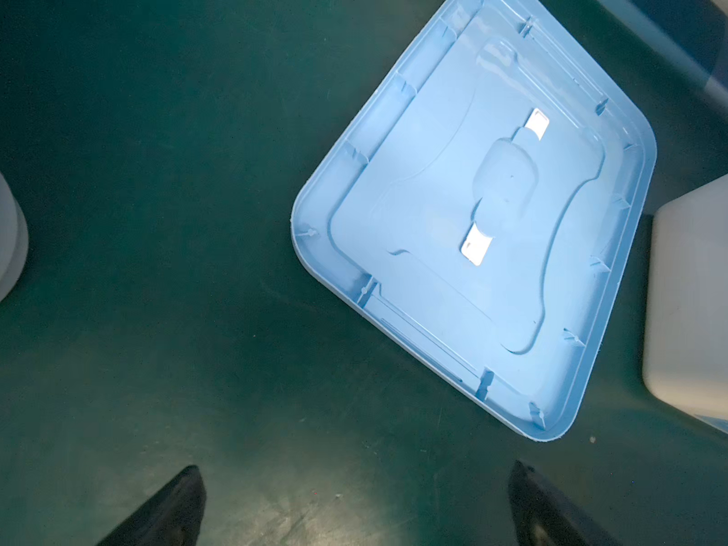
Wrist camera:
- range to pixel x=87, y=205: 16.3 cm
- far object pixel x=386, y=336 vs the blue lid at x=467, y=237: the blue lid at x=467, y=237
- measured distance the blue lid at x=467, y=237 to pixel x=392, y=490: 16.9 cm
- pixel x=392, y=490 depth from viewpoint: 18.0 cm
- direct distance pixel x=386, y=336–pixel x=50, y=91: 23.1 cm
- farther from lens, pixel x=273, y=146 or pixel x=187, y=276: pixel x=273, y=146
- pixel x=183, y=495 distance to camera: 7.6 cm
